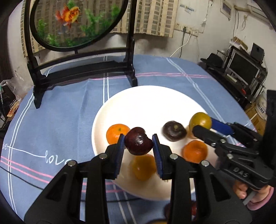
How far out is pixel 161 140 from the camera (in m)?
0.20

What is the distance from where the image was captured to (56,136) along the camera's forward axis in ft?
0.57

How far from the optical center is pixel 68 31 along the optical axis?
18.6 cm

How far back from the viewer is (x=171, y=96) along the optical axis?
268 mm

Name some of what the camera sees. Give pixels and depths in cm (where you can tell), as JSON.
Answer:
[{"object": "blue striped tablecloth", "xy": [60, 112], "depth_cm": 22.0}, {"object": "monitor", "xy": [244, 67]}, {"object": "white oval plate", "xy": [148, 103], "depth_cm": 25.5}, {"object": "dark red plum", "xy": [138, 143], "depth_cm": 10.6}, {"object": "dark brown fruit", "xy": [174, 131], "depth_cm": 18.9}, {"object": "black stand", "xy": [82, 72], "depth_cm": 29.6}]

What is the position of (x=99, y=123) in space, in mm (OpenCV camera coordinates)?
(-71, 26, 184)

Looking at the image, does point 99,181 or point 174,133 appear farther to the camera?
point 174,133

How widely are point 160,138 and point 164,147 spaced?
11.3 centimetres

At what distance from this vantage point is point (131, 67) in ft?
1.03

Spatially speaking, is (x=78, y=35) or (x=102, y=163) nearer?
(x=102, y=163)

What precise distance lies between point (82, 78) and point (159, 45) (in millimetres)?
856

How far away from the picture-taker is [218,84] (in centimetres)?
40.8

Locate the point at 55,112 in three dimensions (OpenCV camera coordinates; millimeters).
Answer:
(-216, 10, 217)

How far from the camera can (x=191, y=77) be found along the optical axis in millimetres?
380

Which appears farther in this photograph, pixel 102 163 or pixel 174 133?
pixel 174 133

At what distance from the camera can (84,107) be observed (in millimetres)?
237

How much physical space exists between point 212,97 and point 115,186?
0.39 metres

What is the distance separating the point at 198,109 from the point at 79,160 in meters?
0.29
